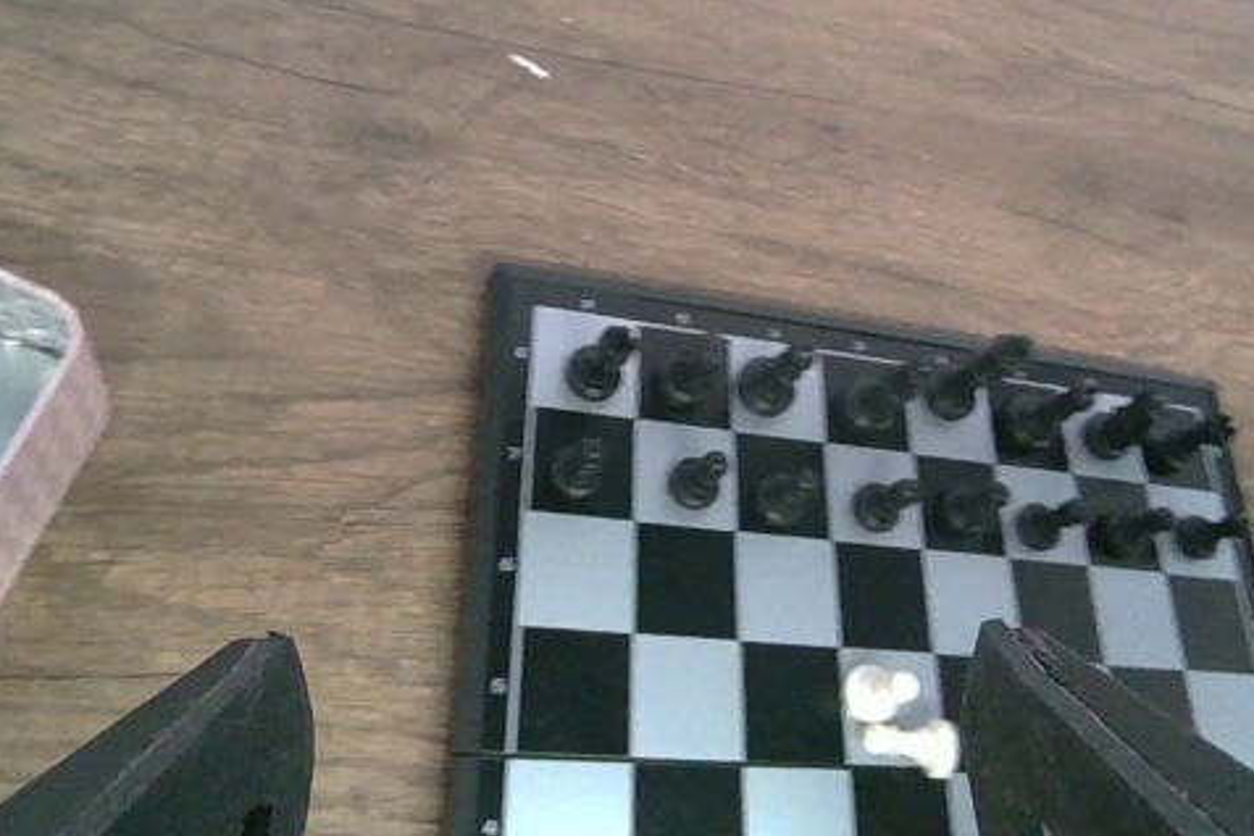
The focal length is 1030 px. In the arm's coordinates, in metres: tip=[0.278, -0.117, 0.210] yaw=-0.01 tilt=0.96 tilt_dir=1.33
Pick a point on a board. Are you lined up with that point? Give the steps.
Board: pixel (661, 771)
Going straight down, the gripper lands at: (400, 803)
Offset right in the picture ~ 0.066 m
Offset up in the picture ~ 0.008 m
Picture right, in the arm's axes = (cos(yaw), sin(yaw)) = (cos(-0.01), sin(-0.01)) = (1.000, -0.010)
Picture up, in the arm's axes = (-sin(yaw), cos(yaw)) = (0.010, 1.000)
Move = offset right * picture right + offset up * picture up = 0.066 * (1.000, -0.010) + 0.008 * (0.010, 1.000) = (0.066, 0.007) m
Goal = tip + move = (0.278, -0.117) + (0.066, 0.007) = (0.344, -0.110) m
Length of the move = sqrt(0.066**2 + 0.007**2) = 0.066 m
Lined up (within 0.02 m)? 0.066 >= 0.02, so no
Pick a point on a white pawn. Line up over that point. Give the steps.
White pawn: pixel (876, 690)
Going straight down, the gripper lands at: (400, 803)
Offset right in the picture ~ 0.130 m
Offset up in the picture ~ 0.029 m
Picture right, in the arm's axes = (cos(yaw), sin(yaw)) = (cos(-0.01), sin(-0.01)) = (1.000, -0.010)
Picture up, in the arm's axes = (-sin(yaw), cos(yaw)) = (0.010, 1.000)
Move = offset right * picture right + offset up * picture up = 0.130 * (1.000, -0.010) + 0.029 * (0.010, 1.000) = (0.130, 0.028) m
Goal = tip + move = (0.278, -0.117) + (0.130, 0.028) = (0.408, -0.089) m
Length of the move = sqrt(0.130**2 + 0.028**2) = 0.133 m
Lined up already (within 0.02 m)? 0.133 >= 0.02, so no
